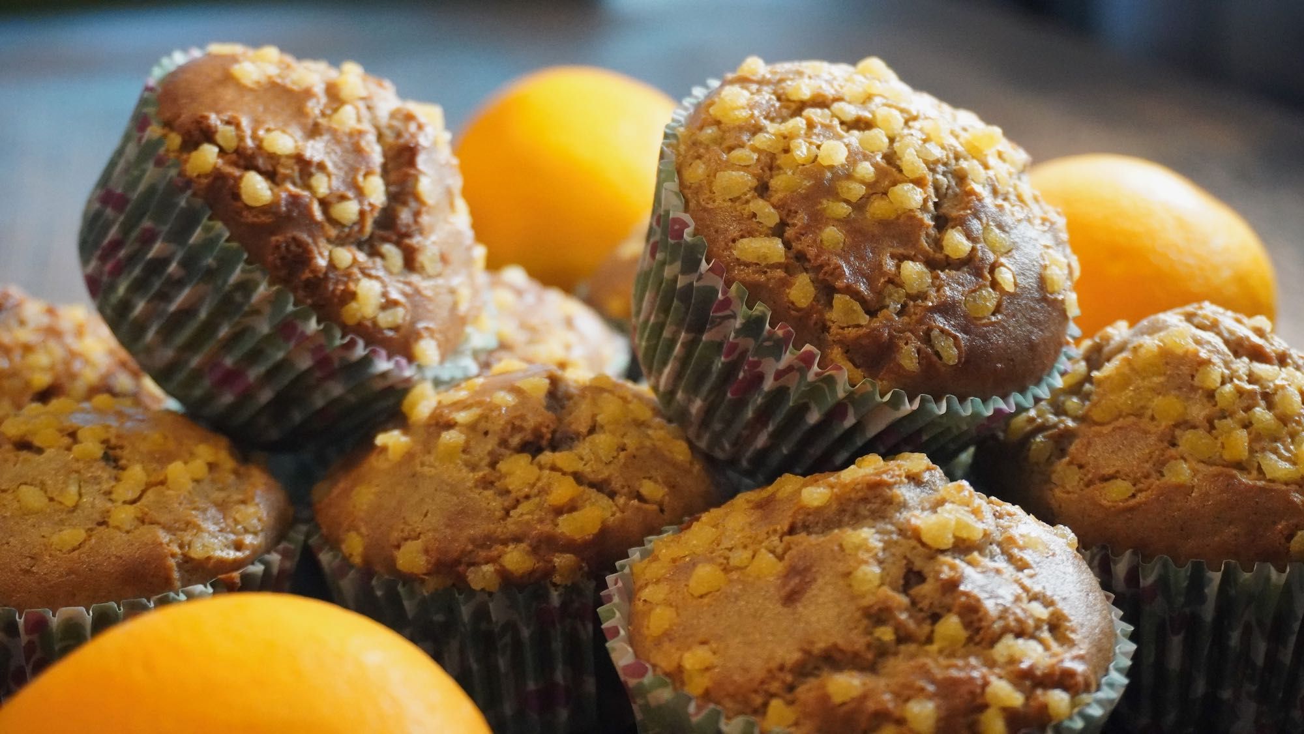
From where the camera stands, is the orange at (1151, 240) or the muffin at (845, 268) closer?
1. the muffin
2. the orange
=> 1
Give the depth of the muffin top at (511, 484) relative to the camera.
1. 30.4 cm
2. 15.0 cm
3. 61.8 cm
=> 1
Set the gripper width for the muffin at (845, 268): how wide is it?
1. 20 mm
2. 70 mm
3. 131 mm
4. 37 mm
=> 2
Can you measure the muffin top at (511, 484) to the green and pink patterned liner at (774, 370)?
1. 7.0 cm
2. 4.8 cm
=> 2
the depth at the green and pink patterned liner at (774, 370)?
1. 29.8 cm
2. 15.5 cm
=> 1
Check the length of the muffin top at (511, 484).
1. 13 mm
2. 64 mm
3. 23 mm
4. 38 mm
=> 2
